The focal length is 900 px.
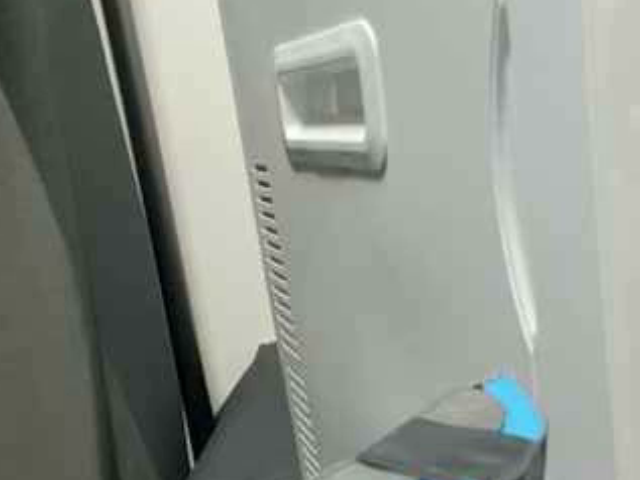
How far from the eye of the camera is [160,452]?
965mm

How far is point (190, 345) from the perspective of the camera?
100.2 cm

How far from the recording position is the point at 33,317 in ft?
2.872

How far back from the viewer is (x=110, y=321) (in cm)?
92.5

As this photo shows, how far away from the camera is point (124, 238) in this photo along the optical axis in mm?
929

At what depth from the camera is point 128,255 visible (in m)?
0.933

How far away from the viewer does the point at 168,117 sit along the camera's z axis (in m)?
0.949

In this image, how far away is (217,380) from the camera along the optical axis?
100.8 cm

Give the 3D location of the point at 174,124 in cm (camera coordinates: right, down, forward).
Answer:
(-14.7, -11.8, 94.8)

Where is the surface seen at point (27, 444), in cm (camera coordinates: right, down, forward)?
(-28.0, 19.8, 88.3)

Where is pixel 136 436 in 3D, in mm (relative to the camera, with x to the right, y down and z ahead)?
(-191, 206, 946)

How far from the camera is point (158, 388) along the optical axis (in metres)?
0.960
